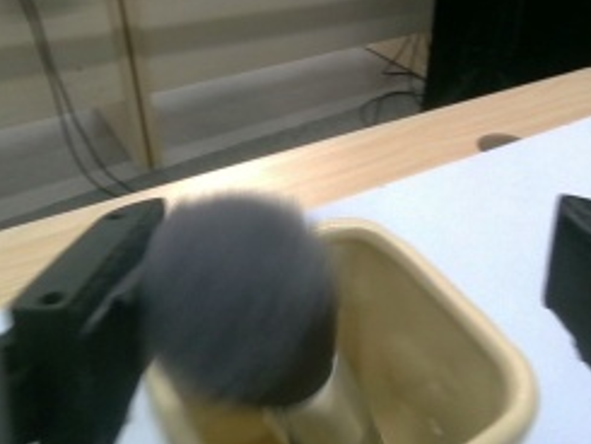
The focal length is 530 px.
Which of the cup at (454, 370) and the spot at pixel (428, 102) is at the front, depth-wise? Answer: cup at (454, 370)
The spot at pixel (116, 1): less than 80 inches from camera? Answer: Yes
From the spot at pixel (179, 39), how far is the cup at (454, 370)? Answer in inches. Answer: 53.5
